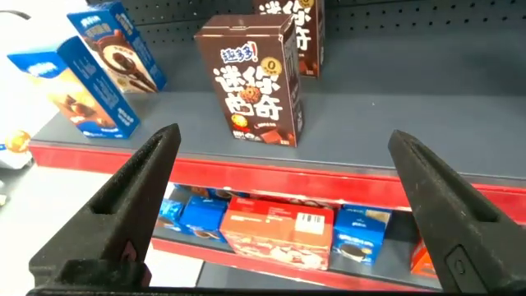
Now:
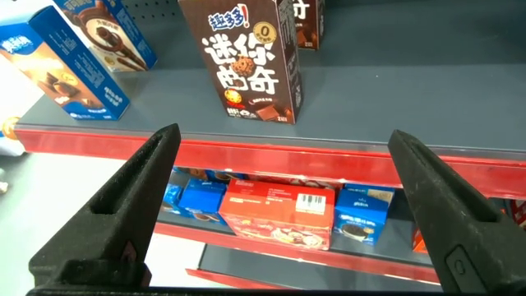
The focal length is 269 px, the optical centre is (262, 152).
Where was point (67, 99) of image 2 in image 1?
[83, 118]
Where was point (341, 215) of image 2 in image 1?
[339, 235]
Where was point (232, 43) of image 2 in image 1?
[241, 74]
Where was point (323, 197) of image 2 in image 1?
[322, 217]
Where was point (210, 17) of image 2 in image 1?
[223, 51]
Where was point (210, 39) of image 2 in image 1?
[221, 69]
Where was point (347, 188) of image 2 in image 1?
[345, 209]
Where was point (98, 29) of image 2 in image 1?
[114, 54]
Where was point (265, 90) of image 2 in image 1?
[270, 115]
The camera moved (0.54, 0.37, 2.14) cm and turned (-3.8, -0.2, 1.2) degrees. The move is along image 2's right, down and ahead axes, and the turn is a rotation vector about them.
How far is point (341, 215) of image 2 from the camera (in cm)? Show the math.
In image 1: (339, 235)
Lens distortion: small
Without the rotation = (339, 235) rotated by (3.8, 0.2, -1.2) degrees = (340, 214)
Disparity in x = 340 − 341 = -1 px, too small to triangulate
Depth ≈ 56.3 cm
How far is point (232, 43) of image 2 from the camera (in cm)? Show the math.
In image 1: (241, 74)
Lens distortion: small
Without the rotation = (241, 74) rotated by (3.8, 0.2, -1.2) degrees = (240, 55)
Disparity in y = 55 − 43 = 12 px
Pixels from centre = 55 − 152 = -97 px
Depth = (focal length × move down − pixels from centre × move ahead) / disparity = (269 × 0.37 − (-97) × 2.14) / 12 = (99.53 − (-207.58)) / 12 = 307.11 / 12 = 25.6 cm
